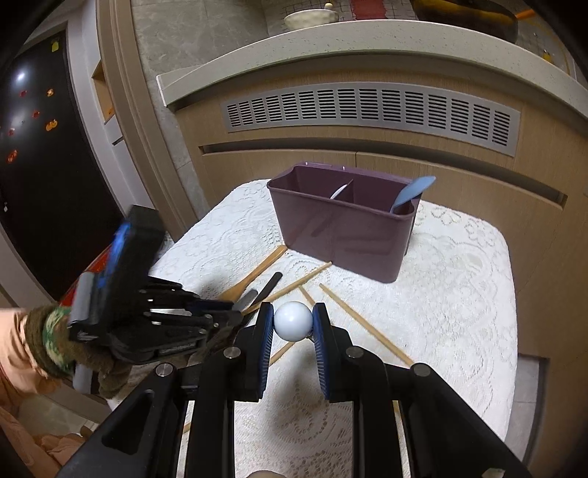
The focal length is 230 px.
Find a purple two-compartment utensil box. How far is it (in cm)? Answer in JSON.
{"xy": [342, 232], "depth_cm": 25.6}
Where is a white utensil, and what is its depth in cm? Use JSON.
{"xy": [340, 191], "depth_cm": 27.8}
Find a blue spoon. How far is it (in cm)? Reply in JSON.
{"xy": [413, 191], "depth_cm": 21.3}
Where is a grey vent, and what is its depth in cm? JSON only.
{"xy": [367, 110], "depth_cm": 30.6}
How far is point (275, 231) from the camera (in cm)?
38.5
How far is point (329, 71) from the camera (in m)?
0.288
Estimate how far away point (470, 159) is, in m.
0.263
